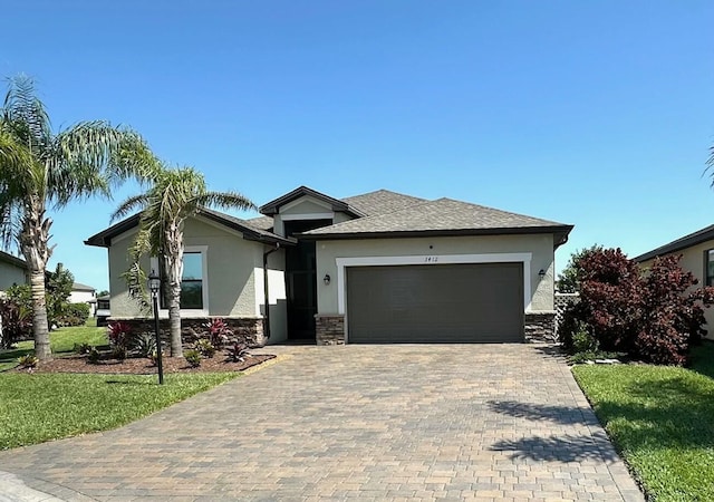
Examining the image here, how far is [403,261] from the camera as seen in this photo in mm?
16609

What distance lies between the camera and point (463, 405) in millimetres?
8367

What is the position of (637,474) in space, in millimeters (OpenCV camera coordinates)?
(2563, 2043, 5125)

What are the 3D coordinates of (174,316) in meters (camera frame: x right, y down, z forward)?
(-4.49, 1.61, 13.82)

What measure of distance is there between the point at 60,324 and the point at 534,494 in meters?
30.3

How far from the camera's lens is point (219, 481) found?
543cm

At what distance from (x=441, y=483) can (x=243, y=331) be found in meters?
12.0

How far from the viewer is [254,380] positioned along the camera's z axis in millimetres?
10945

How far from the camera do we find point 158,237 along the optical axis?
14000 millimetres

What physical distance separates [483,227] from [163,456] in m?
11.7

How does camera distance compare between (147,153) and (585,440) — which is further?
(147,153)

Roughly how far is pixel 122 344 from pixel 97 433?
7.33 m

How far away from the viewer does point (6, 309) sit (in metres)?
19.4

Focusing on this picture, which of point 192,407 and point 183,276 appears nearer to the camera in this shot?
point 192,407

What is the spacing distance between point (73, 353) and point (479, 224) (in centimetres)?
1215

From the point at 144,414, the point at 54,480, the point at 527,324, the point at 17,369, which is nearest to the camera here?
the point at 54,480

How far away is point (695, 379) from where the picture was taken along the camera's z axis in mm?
9859

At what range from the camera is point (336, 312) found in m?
16.8

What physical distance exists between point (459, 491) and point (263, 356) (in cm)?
988

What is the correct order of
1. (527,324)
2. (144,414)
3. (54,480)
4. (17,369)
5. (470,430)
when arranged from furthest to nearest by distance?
(527,324) > (17,369) > (144,414) > (470,430) > (54,480)

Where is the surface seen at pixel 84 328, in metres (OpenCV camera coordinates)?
(-13.06, 3.71, 26.86)

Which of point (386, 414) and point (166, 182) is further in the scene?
point (166, 182)

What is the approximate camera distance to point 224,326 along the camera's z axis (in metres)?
15.7
